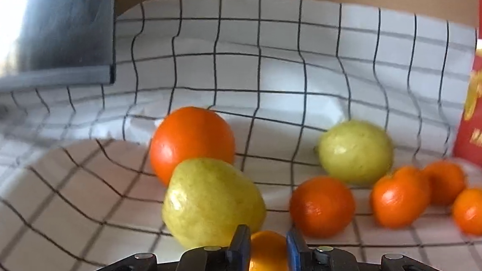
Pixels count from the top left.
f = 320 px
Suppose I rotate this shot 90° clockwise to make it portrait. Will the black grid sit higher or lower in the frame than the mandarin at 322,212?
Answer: higher
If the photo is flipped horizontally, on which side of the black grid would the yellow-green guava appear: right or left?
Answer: left
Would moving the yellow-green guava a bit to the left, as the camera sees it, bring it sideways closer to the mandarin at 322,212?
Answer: no
